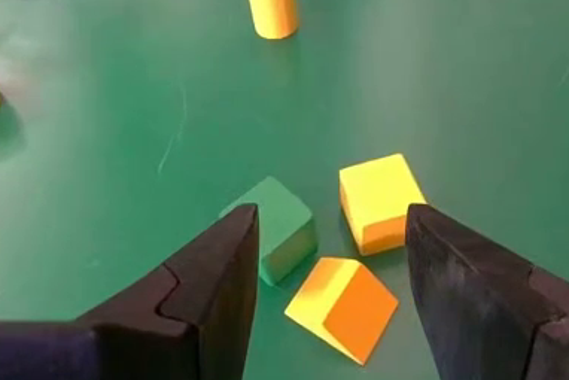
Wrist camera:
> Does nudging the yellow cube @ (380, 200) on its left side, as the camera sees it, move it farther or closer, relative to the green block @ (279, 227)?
farther
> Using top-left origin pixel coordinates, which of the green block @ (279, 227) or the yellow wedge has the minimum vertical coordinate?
the green block
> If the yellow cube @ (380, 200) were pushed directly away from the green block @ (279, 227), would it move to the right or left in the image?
right
